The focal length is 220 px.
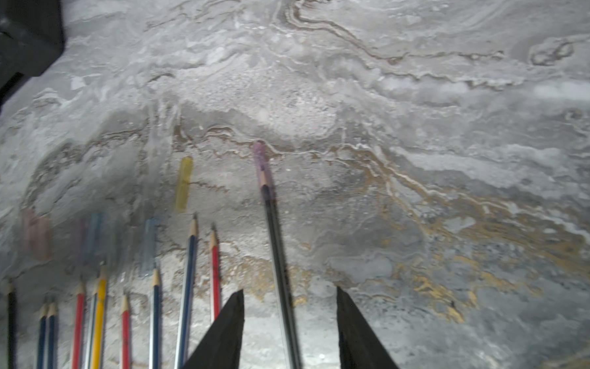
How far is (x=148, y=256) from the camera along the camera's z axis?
0.203 meters

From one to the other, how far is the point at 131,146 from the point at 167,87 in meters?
0.074

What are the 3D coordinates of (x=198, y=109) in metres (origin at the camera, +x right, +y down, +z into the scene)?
(-0.098, -0.071, 0.221)

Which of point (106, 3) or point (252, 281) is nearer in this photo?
point (252, 281)

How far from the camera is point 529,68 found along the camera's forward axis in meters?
0.138

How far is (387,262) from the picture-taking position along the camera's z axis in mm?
142

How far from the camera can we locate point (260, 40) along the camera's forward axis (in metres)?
0.214

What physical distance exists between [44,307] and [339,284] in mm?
310

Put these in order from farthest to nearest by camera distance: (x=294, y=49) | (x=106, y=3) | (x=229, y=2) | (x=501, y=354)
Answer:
(x=106, y=3) → (x=229, y=2) → (x=294, y=49) → (x=501, y=354)

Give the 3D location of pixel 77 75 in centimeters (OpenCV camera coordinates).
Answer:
(-31.4, -14.7, 31.0)

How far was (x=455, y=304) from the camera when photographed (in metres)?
0.127

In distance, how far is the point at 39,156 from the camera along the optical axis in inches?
11.73

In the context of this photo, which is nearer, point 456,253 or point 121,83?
point 456,253

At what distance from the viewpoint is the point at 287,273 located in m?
0.160

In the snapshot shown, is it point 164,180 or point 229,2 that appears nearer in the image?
point 164,180

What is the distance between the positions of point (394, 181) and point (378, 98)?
6.0 cm

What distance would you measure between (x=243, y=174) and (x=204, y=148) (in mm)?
51

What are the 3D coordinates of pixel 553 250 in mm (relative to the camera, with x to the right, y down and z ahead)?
(136, 32, 119)

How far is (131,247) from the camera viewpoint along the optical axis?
8.35 inches

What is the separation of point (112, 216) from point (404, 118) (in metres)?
0.289

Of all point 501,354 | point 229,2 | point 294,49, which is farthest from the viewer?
point 229,2

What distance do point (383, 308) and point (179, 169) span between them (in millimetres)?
201

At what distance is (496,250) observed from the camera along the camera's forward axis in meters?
0.126
